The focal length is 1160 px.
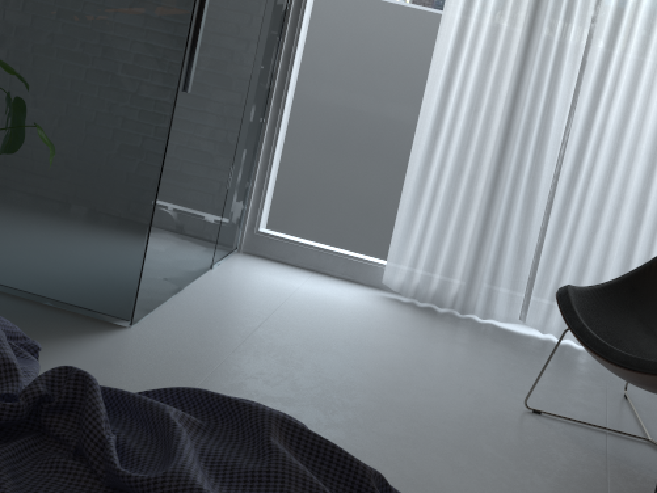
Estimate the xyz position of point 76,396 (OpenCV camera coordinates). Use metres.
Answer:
(-0.42, 0.25, 2.00)

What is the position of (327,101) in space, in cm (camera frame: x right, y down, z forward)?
(-1, -63, 503)

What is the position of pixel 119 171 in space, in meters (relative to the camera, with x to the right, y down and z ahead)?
(-0.70, -0.26, 3.95)

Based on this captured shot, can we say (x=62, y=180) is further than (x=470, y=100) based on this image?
No

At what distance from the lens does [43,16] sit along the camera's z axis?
12.8ft

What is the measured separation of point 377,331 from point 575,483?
3.89 ft

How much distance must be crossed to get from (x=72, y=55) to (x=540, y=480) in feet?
6.70

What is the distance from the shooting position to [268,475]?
188cm

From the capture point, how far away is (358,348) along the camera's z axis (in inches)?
170

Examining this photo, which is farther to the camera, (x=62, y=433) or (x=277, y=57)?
(x=277, y=57)

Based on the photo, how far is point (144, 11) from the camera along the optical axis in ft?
12.5

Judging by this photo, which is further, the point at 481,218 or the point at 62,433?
the point at 481,218

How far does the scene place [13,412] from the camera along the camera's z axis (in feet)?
6.36

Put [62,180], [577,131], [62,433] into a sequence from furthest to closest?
1. [577,131]
2. [62,180]
3. [62,433]

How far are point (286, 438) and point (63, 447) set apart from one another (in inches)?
14.4

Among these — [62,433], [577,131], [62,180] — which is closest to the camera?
[62,433]

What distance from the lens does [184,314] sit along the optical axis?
14.1 ft

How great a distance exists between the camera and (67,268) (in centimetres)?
407

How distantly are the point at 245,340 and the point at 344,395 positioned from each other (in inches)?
19.0

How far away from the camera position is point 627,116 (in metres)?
4.59

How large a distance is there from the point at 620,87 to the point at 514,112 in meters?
0.45

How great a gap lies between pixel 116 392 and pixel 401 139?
3064 millimetres

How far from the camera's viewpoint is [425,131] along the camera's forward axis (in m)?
4.85
